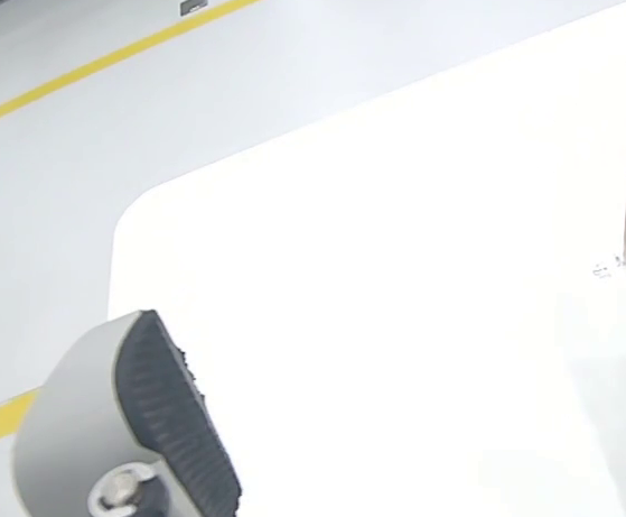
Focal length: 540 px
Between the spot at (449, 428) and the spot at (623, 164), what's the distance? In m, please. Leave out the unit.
0.252

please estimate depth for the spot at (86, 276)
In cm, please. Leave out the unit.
155.0

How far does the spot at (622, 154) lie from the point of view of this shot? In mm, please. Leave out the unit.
399

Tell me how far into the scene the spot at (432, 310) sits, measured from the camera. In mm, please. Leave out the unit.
387

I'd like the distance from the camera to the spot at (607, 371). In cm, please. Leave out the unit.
30.6

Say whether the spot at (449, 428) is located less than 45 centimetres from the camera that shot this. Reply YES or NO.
YES

